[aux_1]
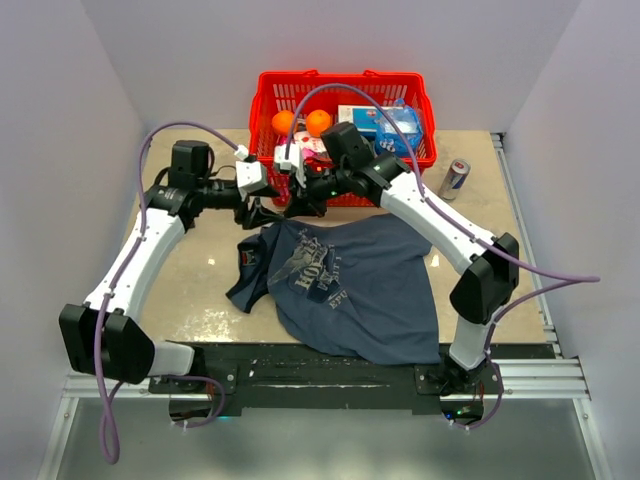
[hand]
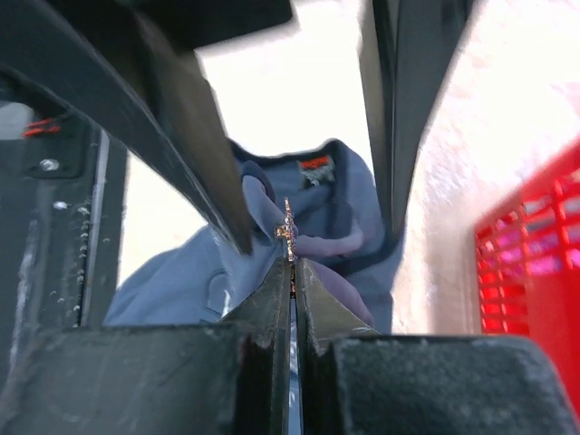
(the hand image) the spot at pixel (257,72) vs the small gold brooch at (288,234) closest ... the small gold brooch at (288,234)
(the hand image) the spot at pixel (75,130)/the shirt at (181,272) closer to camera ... the shirt at (181,272)
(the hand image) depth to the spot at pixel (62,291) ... 392 millimeters
